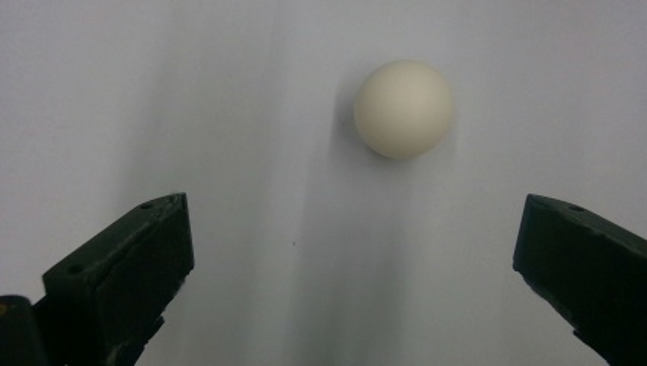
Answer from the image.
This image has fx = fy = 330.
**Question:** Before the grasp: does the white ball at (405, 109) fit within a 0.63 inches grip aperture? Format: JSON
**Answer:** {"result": false}

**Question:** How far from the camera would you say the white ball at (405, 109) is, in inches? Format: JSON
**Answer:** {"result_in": 4.9}

